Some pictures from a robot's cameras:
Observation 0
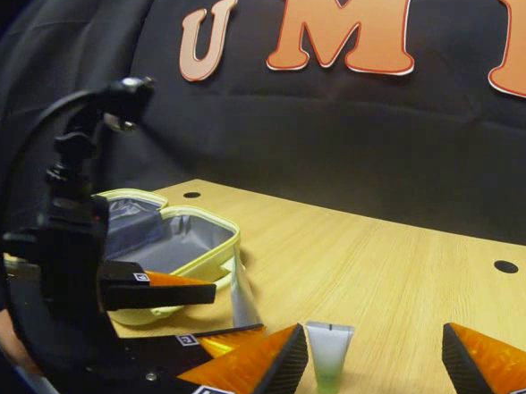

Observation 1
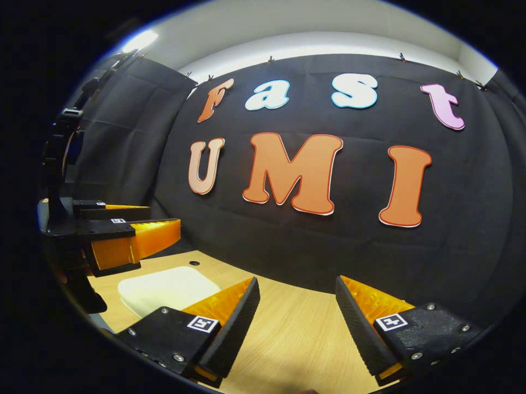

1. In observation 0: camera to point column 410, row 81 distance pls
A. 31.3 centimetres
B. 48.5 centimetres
B.
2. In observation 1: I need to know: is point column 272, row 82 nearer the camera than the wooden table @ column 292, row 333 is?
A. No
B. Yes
A.
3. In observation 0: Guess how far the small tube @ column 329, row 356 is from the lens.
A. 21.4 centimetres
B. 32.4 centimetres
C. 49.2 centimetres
A.
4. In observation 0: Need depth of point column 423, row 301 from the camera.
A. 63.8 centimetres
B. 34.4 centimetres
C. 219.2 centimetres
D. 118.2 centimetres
B.
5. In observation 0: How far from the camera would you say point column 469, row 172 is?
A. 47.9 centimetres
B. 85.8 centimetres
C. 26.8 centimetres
A.
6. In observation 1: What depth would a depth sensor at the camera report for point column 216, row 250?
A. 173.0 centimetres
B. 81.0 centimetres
B.
